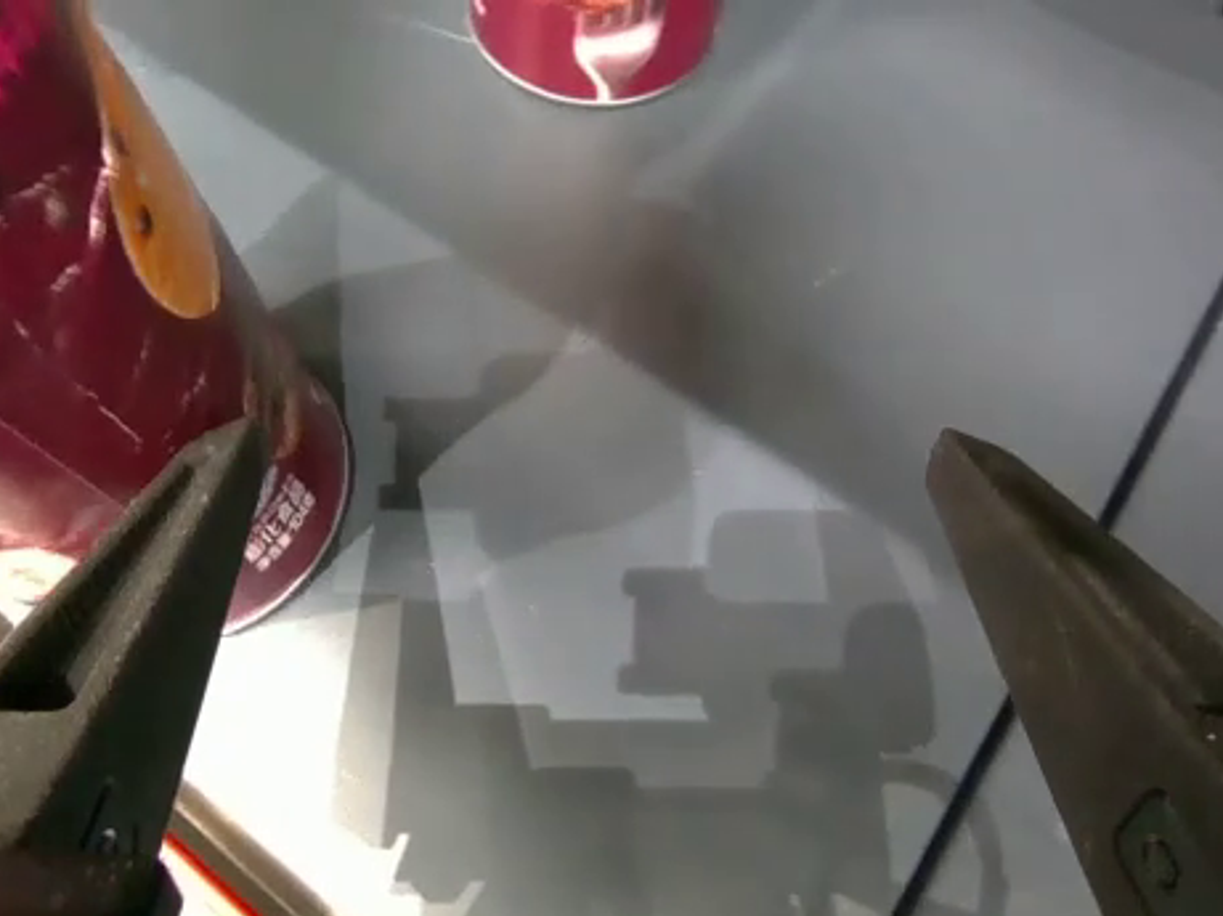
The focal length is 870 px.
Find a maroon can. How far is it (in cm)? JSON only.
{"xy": [592, 51], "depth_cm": 21.8}
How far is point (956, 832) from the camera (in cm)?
16.8
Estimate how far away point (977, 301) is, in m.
0.22
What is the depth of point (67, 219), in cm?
9.3
